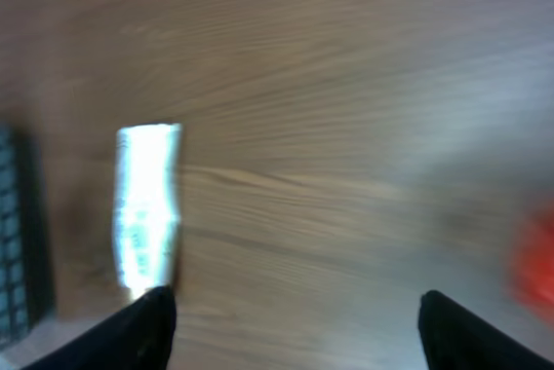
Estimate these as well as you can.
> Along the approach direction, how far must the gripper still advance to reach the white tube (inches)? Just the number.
10.2
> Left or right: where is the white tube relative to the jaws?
left
